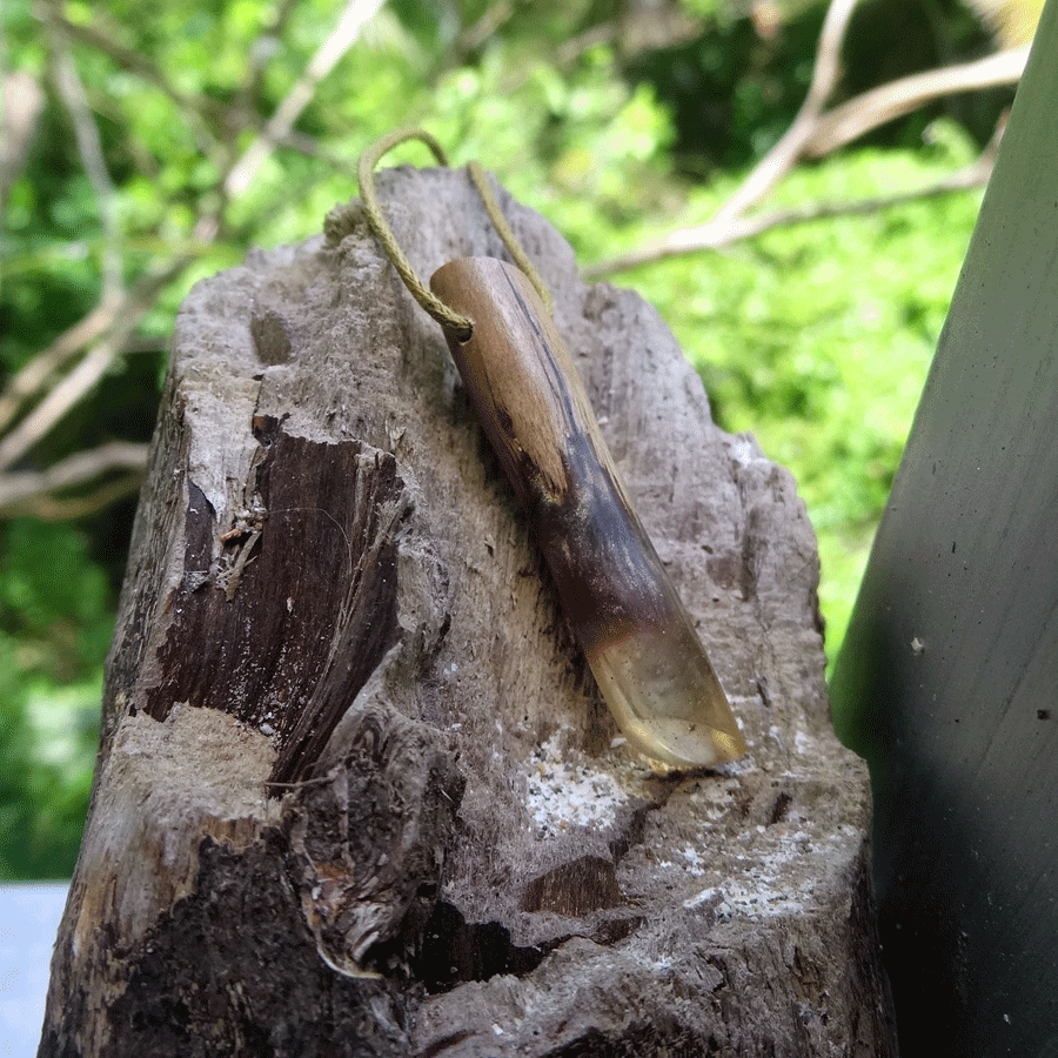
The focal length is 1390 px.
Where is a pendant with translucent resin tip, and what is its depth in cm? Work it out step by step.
Pixel: (586, 519)
Endpoints: (466, 261), (698, 765)
Apparent span = √((698 − 466)² + (765 − 261)²) = 555 px
True span ≈ 5.9 cm
Depth = focal length × true span / apparent span = 1390 × 5.9 / 555 = 14.8 cm
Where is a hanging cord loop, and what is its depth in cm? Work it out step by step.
Pixel: (396, 250)
Endpoints: (368, 147), (549, 314)
Apparent span = √((549 − 368)² + (314 − 147)²) = 246 px
True span ≈ 2.8 cm
Depth = focal length × true span / apparent span = 1390 × 2.8 / 246 = 15.8 cm
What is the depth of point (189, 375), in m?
0.151
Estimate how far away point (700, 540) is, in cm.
16.5
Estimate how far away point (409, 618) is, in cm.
13.2
